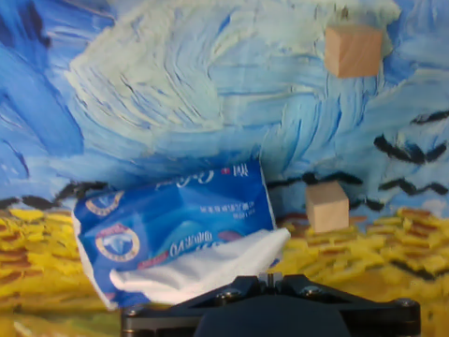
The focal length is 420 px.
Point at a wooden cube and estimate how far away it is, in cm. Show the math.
Position in the image: (354, 41)
Edge pixels: (325, 51), (380, 51)
Span in pixels = 380 - 325 = 55 px
Real span ≈ 3.8 cm
Depth = focal length × real span / span in pixels = 420 × 3.8 / 55 = 29.0 cm
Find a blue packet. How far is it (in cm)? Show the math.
Position in the image: (143, 225)
Edge pixels: (81, 257), (272, 215)
Span in pixels = √((272 - 81)² + (257 - 215)²) = 196 px
Real span ≈ 13.9 cm
Depth = focal length × real span / span in pixels = 420 × 13.9 / 196 = 29.8 cm
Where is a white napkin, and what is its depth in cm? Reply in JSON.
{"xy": [173, 282], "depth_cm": 29.8}
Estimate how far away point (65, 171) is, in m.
0.307
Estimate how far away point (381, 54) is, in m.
0.318
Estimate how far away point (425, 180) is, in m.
0.391
